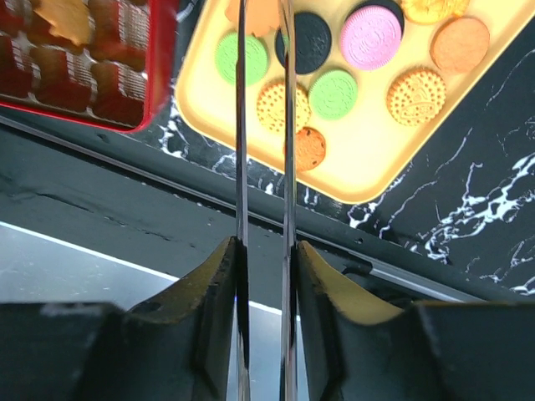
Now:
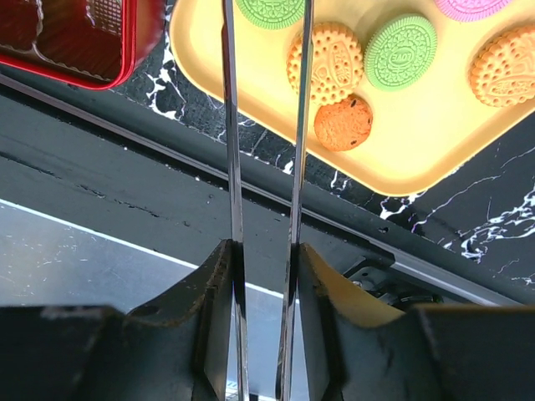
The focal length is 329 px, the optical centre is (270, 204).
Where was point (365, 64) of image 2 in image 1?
[310, 104]
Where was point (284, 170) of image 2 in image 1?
[266, 191]
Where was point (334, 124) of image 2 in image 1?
[297, 149]
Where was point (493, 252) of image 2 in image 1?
[455, 252]
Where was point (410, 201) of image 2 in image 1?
[372, 210]
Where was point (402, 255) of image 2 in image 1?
[379, 263]
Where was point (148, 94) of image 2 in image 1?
[160, 140]
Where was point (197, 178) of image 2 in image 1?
[199, 204]
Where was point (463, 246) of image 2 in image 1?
[427, 247]
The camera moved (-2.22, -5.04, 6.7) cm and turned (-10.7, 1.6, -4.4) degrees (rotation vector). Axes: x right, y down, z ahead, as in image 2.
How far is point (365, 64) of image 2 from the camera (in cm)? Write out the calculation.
Same point in image 1: (310, 104)
Lens distortion: small
Corrected for the turn = (310, 104) rotated by (10.7, -1.6, 4.4) degrees = (314, 36)
Disparity in x = 314 − 365 = -51 px
Pixels from centre = 314 − 270 = 44 px
Depth = (focal length × move right − pixels from centre × move ahead) ÷ disparity = (329 × (-2.22) − 44 × 6.7) ÷ (-51) = (-730.38 − 294.8) ÷ (-51) = -1025.18 ÷ (-51) = 20.1 cm
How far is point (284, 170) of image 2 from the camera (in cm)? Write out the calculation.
Same point in image 1: (266, 191)
Lens distortion: small
Corrected for the turn = (266, 191) rotated by (10.7, -1.6, 4.4) degrees = (260, 128)
Disparity in y = 128 − 170 = -42 px
Pixels from centre = 128 − 204 = -76 px
Depth = (focal length × move down − pixels from centre × move ahead) ÷ disparity = (329 × (-5.04) − (-76) × 6.7) ÷ (-42) = (-1658.16 − (-509.2)) ÷ (-42) = -1148.96 ÷ (-42) = 27.4 cm
